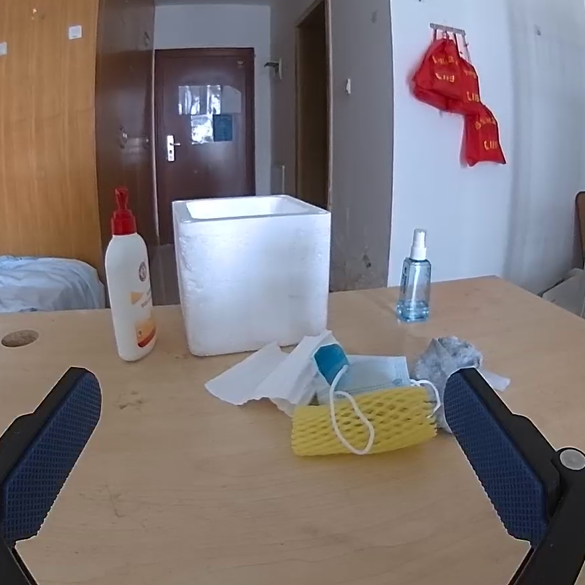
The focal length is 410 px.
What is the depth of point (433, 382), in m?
0.370
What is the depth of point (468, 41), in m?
1.617
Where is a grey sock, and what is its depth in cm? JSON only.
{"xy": [452, 356], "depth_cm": 38.6}
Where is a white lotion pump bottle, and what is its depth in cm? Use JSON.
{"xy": [129, 293], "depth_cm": 43.1}
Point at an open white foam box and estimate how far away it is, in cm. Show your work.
Position in the image: (252, 273)
Edges: (177, 279), (329, 269)
Span in pixels = √((329 - 177)² + (279 - 269)²) = 152 px
Real span ≈ 17.3 cm
Distance = focal length · real span / span in pixels = 410 · 17.3 / 152 = 46.7 cm
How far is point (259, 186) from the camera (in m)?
4.237
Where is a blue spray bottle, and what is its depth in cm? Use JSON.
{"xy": [414, 284], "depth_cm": 54.1}
